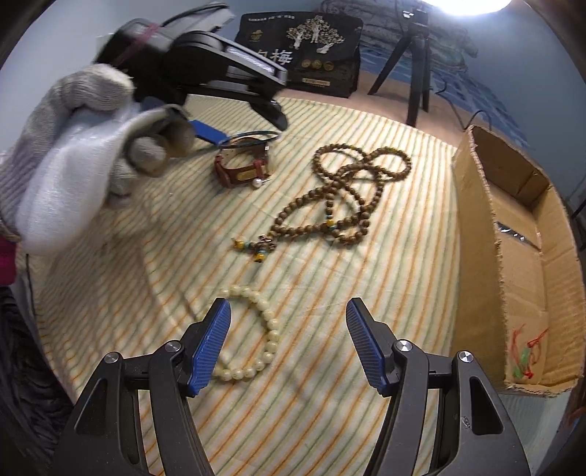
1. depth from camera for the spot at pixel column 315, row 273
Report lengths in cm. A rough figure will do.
Estimated at 15 cm.
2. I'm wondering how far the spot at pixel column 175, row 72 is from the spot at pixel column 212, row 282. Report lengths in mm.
My estimate is 145 mm.
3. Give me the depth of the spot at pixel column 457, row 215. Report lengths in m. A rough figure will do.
Somewhere near 0.17 m.
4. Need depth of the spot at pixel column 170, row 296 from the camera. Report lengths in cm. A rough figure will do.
Estimated at 15 cm.
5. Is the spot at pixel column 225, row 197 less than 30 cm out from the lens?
yes
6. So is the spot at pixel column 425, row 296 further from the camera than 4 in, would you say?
yes
